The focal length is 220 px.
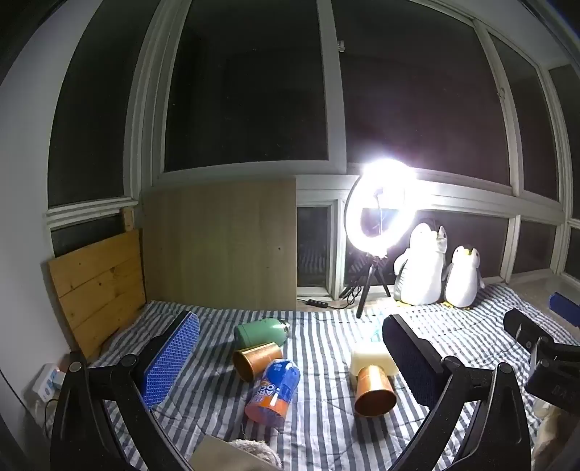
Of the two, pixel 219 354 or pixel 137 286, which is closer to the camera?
pixel 219 354

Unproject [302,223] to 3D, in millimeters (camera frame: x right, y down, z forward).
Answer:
(41, -80, 764)

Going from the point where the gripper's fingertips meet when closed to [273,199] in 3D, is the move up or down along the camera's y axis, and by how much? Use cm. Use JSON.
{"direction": "up", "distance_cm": 17.7}

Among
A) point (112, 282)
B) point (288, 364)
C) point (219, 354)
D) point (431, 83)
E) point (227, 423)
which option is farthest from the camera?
point (431, 83)

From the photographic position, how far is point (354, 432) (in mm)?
262

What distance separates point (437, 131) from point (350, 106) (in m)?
0.360

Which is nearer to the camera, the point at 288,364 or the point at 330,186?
the point at 288,364

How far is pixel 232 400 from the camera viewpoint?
0.336 m

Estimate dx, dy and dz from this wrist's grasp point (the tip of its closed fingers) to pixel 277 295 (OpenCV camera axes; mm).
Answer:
(-42, 113, 537)

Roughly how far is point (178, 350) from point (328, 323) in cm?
56.0

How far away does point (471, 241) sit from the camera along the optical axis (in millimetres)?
728

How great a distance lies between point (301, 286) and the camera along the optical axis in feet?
2.691

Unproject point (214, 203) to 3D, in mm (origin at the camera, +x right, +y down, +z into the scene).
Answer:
(-243, -137, 668)

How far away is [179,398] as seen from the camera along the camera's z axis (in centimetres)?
31.8

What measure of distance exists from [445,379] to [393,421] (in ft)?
1.182

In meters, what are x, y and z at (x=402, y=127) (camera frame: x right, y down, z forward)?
(0.404, -0.430, 0.649)

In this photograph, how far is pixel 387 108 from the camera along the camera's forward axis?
2.087ft

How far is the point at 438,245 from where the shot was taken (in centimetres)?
61.9

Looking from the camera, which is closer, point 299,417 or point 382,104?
point 299,417

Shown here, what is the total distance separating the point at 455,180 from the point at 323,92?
588mm

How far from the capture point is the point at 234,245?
2.195ft

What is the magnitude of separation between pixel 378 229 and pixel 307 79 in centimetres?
56.1

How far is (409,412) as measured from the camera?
27.7 cm

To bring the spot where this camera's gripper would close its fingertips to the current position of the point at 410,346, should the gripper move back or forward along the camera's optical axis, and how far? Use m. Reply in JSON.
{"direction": "back", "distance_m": 0.054}

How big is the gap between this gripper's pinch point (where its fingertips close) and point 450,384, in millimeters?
98

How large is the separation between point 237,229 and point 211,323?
0.966ft

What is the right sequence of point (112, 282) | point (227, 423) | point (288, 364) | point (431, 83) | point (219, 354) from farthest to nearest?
point (431, 83), point (112, 282), point (219, 354), point (288, 364), point (227, 423)
